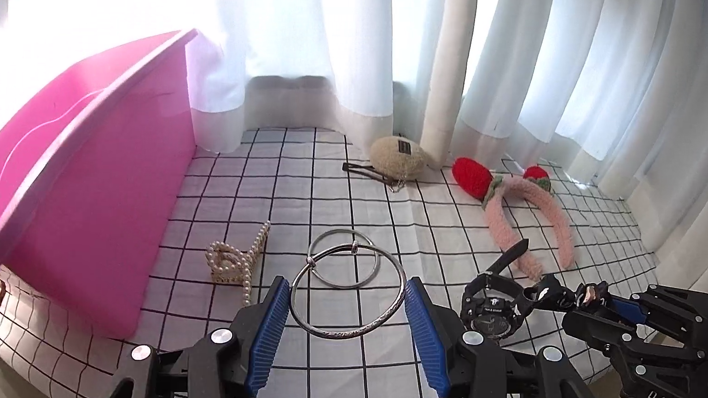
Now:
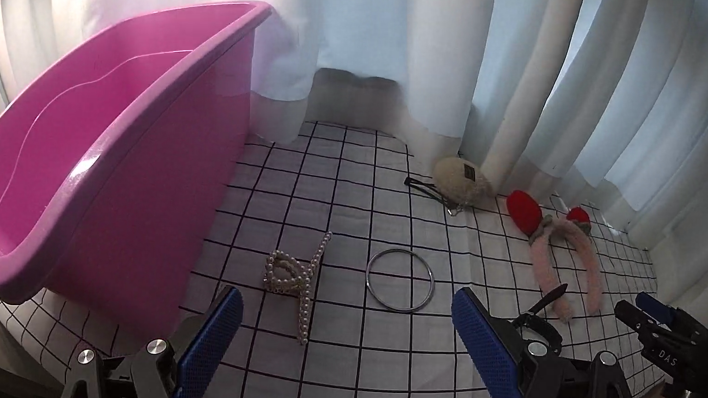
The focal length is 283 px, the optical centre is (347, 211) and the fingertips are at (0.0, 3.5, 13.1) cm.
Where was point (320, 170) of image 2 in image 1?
[261, 170]
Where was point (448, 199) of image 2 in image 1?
[387, 177]
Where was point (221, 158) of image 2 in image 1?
[169, 172]
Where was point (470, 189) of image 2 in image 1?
[407, 163]
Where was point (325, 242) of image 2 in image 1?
[263, 230]
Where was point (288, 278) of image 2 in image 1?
[232, 269]
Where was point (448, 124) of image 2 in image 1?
[374, 105]
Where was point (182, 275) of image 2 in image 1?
[142, 279]
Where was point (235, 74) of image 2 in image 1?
[172, 93]
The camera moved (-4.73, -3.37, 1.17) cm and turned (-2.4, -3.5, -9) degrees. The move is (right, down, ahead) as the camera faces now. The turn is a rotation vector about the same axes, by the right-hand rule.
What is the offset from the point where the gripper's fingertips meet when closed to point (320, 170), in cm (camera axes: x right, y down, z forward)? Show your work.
Same point in image 1: (261, 170)
Lens distortion: too large to triangulate
Depth by eye ≈ 35.4 cm
Right of the camera = (x - centre x) · depth / focal length = (320 - 347) · 35.4 / 283 = -3.4 cm
Down from the camera = (y - centre y) · depth / focal length = (170 - 211) · 35.4 / 283 = -5.1 cm
From the fingertips = (right, down, depth) - fingertips = (-3.4, -5.1, 35.4) - (0.0, 3.5, 13.1) = (-3.4, -8.6, 22.3) cm
Would closing now pinch that exact spot? no
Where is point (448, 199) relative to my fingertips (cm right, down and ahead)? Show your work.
Same point in image 1: (387, 177)
Lens distortion: too large to triangulate
Depth by eye ≈ 34.9 cm
Right of the camera ≈ 13.0 cm
Down from the camera ≈ -1.6 cm
From the fingertips = (right, down, depth) - fingertips = (13.0, -1.6, 34.9) - (0.0, 3.5, 13.1) = (13.0, -5.1, 21.8) cm
Would closing now pinch that exact spot? no
